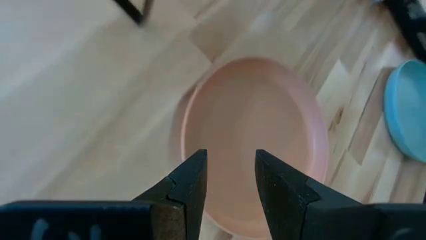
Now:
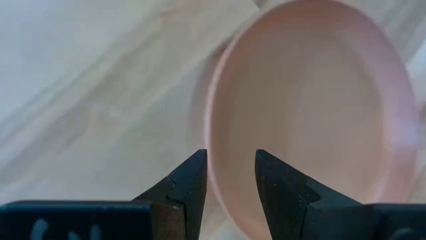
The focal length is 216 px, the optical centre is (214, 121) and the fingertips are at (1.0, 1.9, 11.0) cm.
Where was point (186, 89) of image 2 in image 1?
[164, 127]
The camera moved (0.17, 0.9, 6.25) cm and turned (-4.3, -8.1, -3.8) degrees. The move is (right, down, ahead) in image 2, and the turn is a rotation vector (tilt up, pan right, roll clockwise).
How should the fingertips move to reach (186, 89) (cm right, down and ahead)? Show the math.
Same point in image 1: (164, 127)
Lens distortion: small
Corrected for the turn = (164, 127) rotated by (4.3, 8.1, 3.8) degrees = (196, 109)
Parallax in y = 109 - 89 = 20 px
Pixels from centre = 109 - 121 = -12 px
Depth = (focal length * move down - pixels from centre * move ahead) / parallax = (216 * 0.9 - (-12) * 6.25) / 20 = (194.4 - (-75)) / 20 = 269.4 / 20 = 13.5 cm
Right of the camera = (x - centre x) * depth / focal length = (186 - 214) * 13.5 / 216 = -1.8 cm
Down from the camera = (y - centre y) * depth / focal length = (89 - 121) * 13.5 / 216 = -2.0 cm
From the fingertips = (right, down, depth) - fingertips = (-1.8, -2.0, 13.5) - (1.0, 1.9, 11.0) = (-2.8, -3.9, 2.5) cm
Would the fingertips close on that exact spot? no
